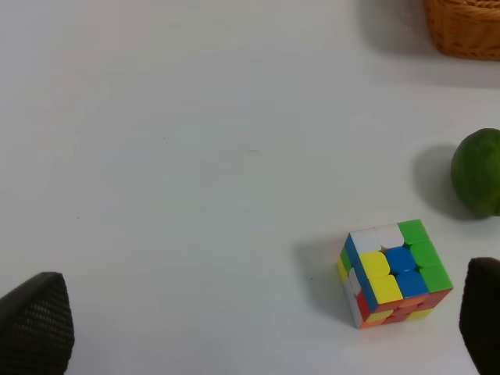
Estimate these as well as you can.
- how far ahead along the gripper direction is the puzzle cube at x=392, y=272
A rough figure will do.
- Approximately 14 centimeters
